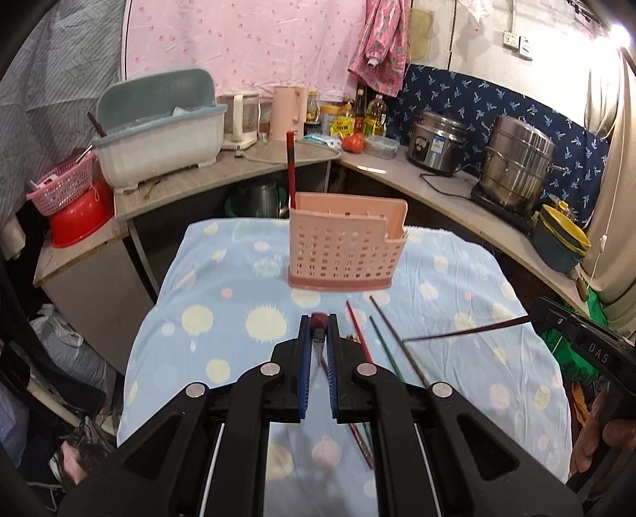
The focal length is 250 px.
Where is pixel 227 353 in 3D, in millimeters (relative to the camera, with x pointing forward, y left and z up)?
(304, 126, -131)

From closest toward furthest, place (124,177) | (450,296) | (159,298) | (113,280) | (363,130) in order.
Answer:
(159,298) → (450,296) → (124,177) → (113,280) → (363,130)

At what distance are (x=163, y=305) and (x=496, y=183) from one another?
3.364ft

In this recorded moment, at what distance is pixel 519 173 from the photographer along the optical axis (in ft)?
1.95

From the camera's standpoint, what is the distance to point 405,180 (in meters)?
0.81

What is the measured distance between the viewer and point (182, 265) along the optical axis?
41.3 centimetres

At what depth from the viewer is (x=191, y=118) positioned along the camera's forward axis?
51.4cm

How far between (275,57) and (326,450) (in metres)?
1.24

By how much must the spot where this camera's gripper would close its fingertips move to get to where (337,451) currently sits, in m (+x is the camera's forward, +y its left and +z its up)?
(0.090, -0.022, -0.190)

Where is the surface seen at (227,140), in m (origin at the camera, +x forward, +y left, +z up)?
(0.811, 0.347, 0.451)

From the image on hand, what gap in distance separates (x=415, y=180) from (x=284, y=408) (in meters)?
0.92

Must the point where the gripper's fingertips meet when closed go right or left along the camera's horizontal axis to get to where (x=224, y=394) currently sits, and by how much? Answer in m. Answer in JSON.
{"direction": "left", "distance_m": 0.030}

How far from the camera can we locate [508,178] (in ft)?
2.08

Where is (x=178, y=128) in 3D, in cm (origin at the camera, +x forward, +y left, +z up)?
(50.7, 37.3, 34.7)

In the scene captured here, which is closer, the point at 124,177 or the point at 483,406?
the point at 483,406

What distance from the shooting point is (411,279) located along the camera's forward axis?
455 mm

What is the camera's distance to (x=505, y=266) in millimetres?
655

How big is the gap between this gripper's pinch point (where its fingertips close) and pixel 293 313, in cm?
25.0

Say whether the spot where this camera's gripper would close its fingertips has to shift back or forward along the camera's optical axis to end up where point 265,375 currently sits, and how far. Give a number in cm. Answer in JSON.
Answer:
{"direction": "back", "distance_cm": 6.0}

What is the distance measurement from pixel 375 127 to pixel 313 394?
1221 millimetres

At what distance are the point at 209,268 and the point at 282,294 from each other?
143 millimetres

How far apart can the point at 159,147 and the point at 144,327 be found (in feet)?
1.56

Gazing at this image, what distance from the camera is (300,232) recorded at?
34.9 cm

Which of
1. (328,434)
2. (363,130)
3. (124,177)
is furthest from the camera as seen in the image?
(363,130)

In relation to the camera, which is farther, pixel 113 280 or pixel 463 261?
pixel 113 280

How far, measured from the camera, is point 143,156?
482mm

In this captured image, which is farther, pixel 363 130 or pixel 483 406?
pixel 363 130
